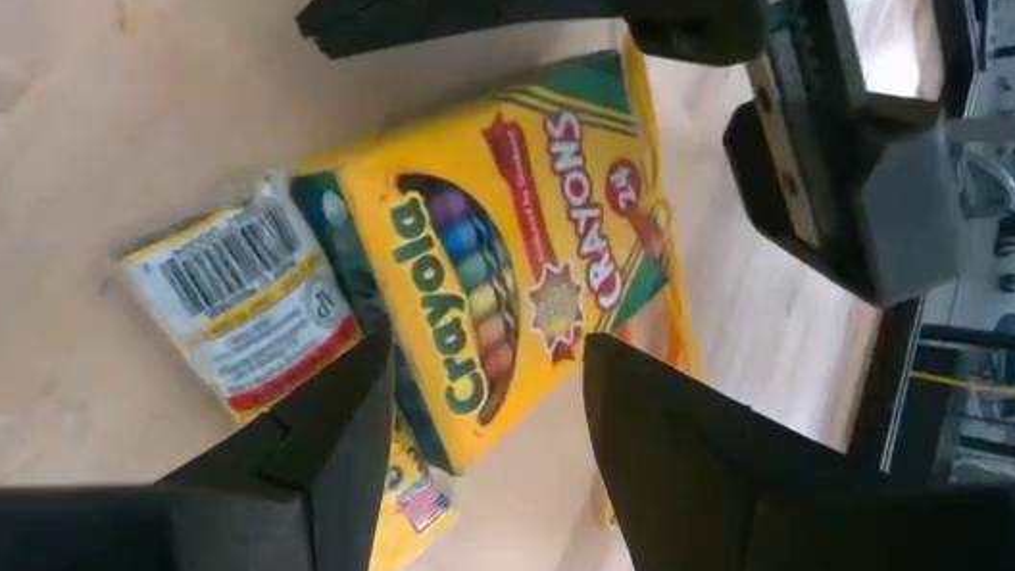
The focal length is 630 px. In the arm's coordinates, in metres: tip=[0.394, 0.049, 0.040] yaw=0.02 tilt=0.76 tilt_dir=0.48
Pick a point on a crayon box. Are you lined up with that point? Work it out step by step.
Crayon box: at (502, 266)
Spot straight below the gripper: (416, 336)
Error right in the picture: about 0.023 m
Error up in the picture: about 0.014 m
Picture right, in the arm's axes = (cos(yaw), sin(yaw)) = (cos(0.02), sin(0.02)) = (1.000, 0.020)
Picture up, in the arm's axes = (-sin(yaw), cos(yaw)) = (-0.020, 1.000)
Move = error right * picture right + error up * picture up = 0.023 * (1.000, 0.020) + 0.014 * (-0.020, 1.000) = (0.023, 0.014) m
Target = tip + move = (0.394, 0.049) + (0.023, 0.014) = (0.417, 0.063) m
Distance to move = sqrt(0.023^2 + 0.014^2) = 0.027 m
Lined up (within 0.02 m)? 0.027 >= 0.02, so no
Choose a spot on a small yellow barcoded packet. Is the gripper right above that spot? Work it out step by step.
Small yellow barcoded packet: at (241, 308)
Spot straight below the gripper: (416, 336)
Error right in the picture: about -0.029 m
Error up in the picture: about 0.007 m
Picture right, in the arm's axes = (cos(yaw), sin(yaw)) = (cos(0.02), sin(0.02)) = (1.000, 0.020)
Picture up, in the arm's axes = (-sin(yaw), cos(yaw)) = (-0.020, 1.000)
Move = error right * picture right + error up * picture up = -0.029 * (1.000, 0.020) + 0.007 * (-0.020, 1.000) = (-0.029, 0.006) m
Target = tip + move = (0.394, 0.049) + (-0.029, 0.006) = (0.365, 0.055) m
Distance to move = sqrt((-0.029)^2 + 0.006^2) = 0.030 m
Lined up (within 0.02 m)? 0.030 >= 0.02, so no
